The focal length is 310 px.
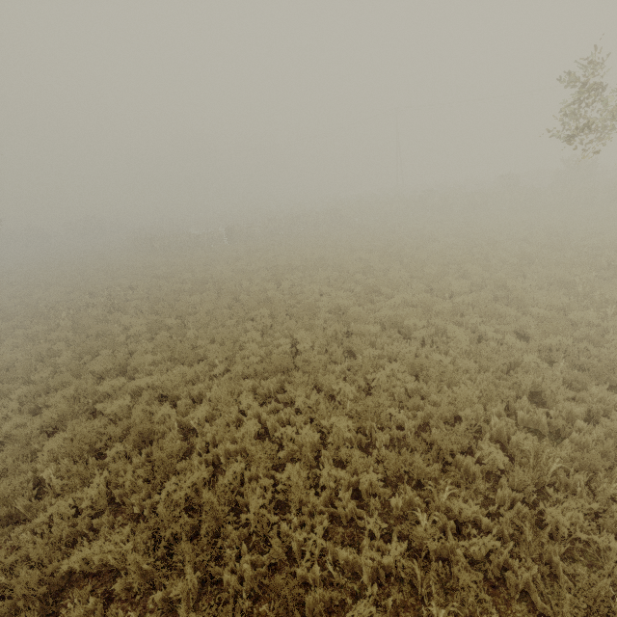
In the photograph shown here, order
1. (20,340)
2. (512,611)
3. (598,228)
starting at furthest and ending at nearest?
(598,228) → (20,340) → (512,611)

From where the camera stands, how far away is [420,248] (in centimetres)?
1766

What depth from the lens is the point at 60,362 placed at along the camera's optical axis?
10.4 metres

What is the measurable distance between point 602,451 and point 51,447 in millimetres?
10444

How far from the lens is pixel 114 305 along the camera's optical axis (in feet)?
47.4

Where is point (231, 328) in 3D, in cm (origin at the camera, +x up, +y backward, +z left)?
(-72, -1130, 281)

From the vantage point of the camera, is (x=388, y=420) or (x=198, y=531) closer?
(x=198, y=531)

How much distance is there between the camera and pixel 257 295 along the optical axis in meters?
13.4

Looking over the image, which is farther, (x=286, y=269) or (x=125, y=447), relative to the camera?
(x=286, y=269)

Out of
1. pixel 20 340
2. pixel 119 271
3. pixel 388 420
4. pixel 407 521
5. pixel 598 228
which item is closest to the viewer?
pixel 407 521

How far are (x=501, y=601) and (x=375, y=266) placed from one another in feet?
41.2

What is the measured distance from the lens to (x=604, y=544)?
3.80m

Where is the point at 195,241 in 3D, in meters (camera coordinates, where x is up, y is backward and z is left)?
(6.14, -28.28, 10.38)

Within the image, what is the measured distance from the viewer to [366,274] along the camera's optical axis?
1466 centimetres

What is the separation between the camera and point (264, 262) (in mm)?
18969

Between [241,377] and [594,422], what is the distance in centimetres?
789

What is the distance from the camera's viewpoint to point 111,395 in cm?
846

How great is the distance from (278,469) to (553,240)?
693 inches

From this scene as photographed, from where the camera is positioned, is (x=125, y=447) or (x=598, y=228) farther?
(x=598, y=228)

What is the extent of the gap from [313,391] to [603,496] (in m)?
5.03

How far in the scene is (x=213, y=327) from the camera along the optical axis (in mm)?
11758

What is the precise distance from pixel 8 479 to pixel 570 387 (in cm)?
1166

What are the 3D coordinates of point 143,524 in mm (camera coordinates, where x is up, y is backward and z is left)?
(-3500, -4988, 2673)
